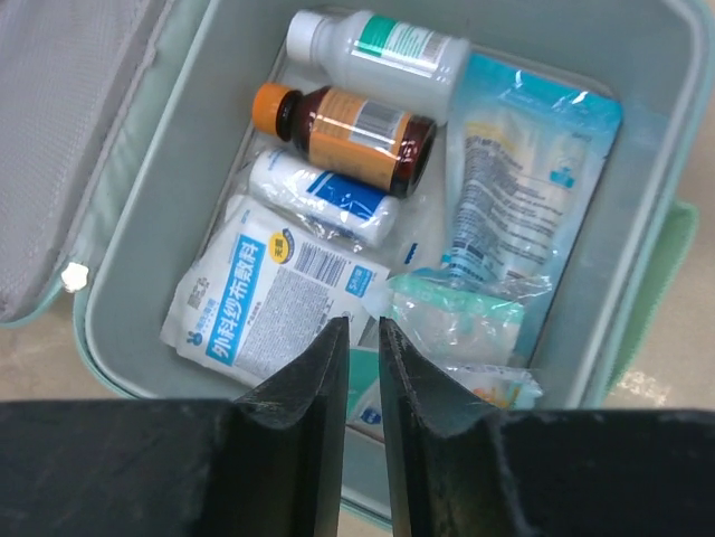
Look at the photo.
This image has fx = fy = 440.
<question>Measure how much further back the spot at column 168, row 311 is relative to the spot at column 93, row 262. (in centimeters) Digits only.</question>
<answer>6</answer>
<question>how far is the spot at column 167, row 197 from the spot at column 168, row 311 in real life
(in centimeters) Digits only.</question>
<answer>7</answer>
<question>How far off is the spot at column 167, row 197 from whoever took this picture? (in centimeters) Digits only.</question>
<answer>23</answer>
<question>Of the spot at column 368, row 314 and the spot at column 429, row 399, which lies nearer to the camera?</question>
<answer>spot at column 429, row 399</answer>
<question>How far away from the viewer does the spot at column 483, row 152 sit? (in centimeters) Digits only.</question>
<answer>23</answer>
